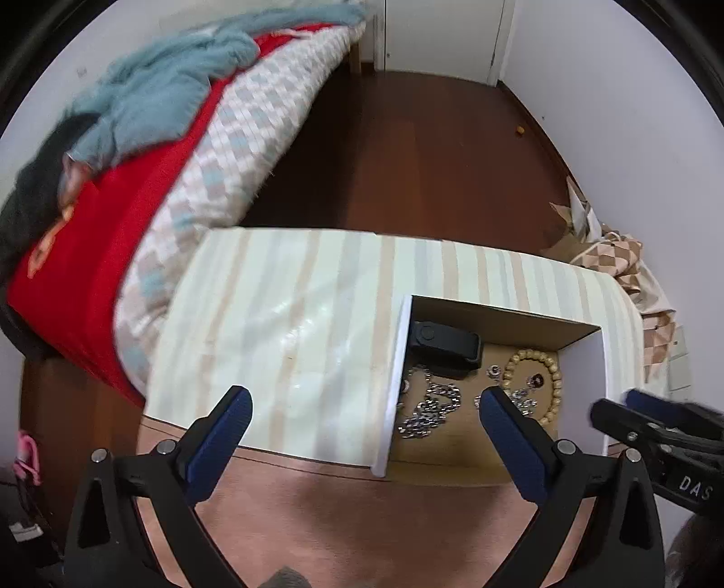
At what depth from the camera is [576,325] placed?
0.178 meters

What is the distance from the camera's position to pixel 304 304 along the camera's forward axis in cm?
25.8

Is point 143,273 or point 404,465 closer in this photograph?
point 404,465

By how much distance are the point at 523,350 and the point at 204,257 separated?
35.5 centimetres

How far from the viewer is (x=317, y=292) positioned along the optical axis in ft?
0.862

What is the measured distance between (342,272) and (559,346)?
0.229 m

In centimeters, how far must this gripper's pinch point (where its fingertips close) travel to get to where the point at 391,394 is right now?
3.6

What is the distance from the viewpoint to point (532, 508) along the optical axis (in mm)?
173

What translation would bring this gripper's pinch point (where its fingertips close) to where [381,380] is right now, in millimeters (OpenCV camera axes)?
(15, 27, 99)

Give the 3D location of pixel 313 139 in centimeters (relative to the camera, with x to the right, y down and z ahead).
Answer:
(-22.5, -74.9, 106.0)

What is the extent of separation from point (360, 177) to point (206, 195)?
73.9 centimetres

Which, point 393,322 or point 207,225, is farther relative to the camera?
point 207,225

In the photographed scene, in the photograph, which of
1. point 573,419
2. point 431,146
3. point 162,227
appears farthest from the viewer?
point 431,146

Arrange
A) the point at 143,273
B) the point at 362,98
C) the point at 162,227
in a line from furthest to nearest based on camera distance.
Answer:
1. the point at 362,98
2. the point at 162,227
3. the point at 143,273

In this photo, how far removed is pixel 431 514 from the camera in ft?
0.594

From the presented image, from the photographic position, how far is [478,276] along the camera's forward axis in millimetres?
268

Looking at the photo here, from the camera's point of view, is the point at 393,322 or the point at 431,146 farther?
the point at 431,146

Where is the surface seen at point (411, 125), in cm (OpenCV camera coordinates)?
(22.7, -87.7, 111.6)

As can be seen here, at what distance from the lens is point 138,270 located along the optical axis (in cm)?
23.9

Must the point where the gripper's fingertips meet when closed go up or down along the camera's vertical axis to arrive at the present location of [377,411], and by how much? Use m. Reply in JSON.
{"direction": "down", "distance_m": 0.052}

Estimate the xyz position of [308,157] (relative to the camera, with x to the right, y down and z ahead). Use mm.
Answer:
(-229, -614, 1003)

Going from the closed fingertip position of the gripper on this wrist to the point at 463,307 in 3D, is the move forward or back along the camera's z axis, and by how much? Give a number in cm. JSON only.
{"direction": "forward", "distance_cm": 5.7}

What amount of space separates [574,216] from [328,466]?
2.802 feet

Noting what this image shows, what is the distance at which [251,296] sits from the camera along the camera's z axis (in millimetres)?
262

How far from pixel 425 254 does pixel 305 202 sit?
0.738m

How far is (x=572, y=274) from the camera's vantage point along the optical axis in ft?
0.876

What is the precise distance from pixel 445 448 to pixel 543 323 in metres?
0.129
